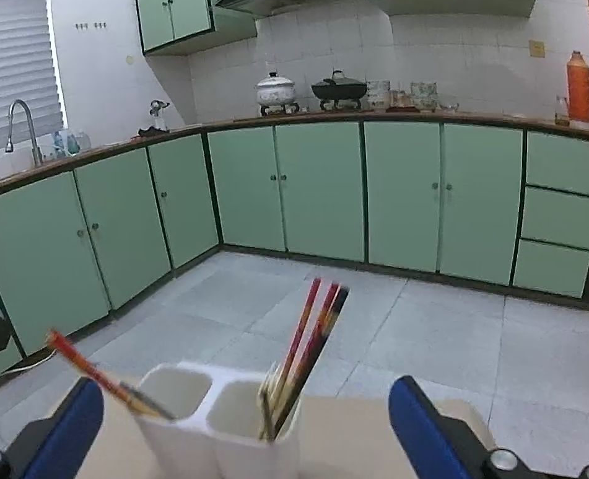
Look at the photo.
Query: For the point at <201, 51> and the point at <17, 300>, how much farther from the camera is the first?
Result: Close to 1.26 meters.
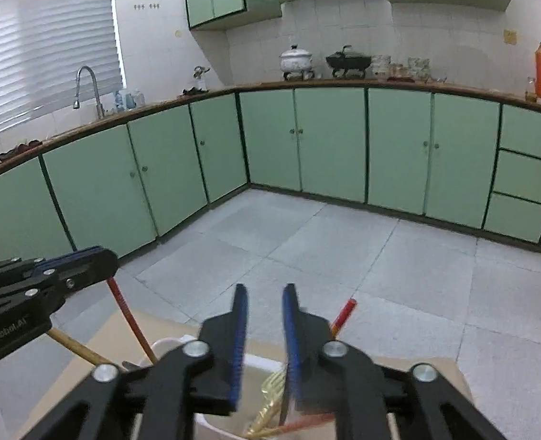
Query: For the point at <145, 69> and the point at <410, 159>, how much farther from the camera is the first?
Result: Close to 0.41 meters.
